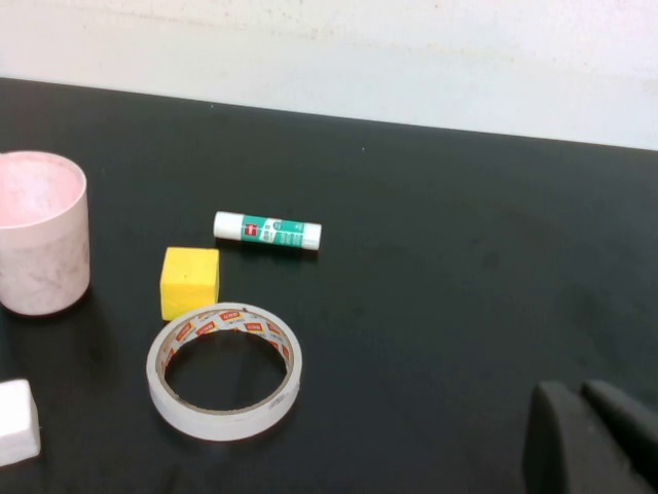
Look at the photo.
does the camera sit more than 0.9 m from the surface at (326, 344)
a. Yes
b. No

b. No

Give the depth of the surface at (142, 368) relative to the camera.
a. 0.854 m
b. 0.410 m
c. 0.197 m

b. 0.410 m

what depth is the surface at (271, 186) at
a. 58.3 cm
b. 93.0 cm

a. 58.3 cm

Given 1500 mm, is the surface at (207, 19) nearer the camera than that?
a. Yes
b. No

a. Yes

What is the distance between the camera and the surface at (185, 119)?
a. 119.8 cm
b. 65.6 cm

b. 65.6 cm

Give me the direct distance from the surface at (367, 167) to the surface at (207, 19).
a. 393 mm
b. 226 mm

b. 226 mm

